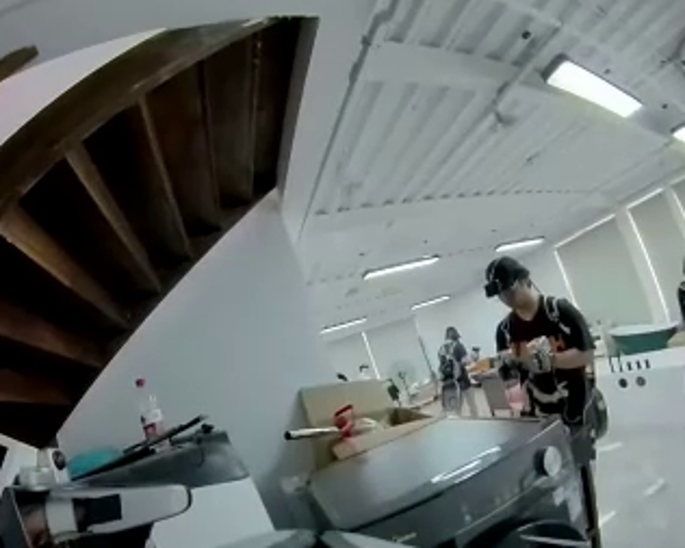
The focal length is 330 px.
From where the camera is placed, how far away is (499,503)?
533mm

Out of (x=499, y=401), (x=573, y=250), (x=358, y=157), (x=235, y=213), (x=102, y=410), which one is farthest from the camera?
(x=573, y=250)

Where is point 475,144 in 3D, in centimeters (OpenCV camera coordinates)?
(117.8, -119.9, 292.0)

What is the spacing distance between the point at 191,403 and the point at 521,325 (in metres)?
1.930

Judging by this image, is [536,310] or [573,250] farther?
[573,250]

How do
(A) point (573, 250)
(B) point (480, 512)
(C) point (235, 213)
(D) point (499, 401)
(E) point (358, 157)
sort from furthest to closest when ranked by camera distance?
(A) point (573, 250) → (D) point (499, 401) → (E) point (358, 157) → (C) point (235, 213) → (B) point (480, 512)

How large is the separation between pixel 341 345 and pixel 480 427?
17.177 ft

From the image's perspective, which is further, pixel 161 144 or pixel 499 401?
pixel 499 401

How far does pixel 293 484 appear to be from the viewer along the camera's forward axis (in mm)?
1383

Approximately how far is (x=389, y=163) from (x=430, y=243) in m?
2.223

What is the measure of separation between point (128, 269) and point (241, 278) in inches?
29.52

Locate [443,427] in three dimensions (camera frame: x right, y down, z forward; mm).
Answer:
(357, 509, 1013)

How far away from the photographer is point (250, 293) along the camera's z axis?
2.098 m

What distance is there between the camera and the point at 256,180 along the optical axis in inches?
90.64

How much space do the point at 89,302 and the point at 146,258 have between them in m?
0.406

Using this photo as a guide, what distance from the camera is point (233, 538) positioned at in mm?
510

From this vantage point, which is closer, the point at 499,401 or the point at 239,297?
the point at 239,297

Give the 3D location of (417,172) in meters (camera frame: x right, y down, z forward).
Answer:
(0.685, -0.955, 3.103)

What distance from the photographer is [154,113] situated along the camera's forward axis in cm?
116.4

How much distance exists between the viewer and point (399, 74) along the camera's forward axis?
1683mm

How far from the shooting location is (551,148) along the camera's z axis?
3290mm

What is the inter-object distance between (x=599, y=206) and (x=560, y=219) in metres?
0.722

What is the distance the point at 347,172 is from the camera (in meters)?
2.759
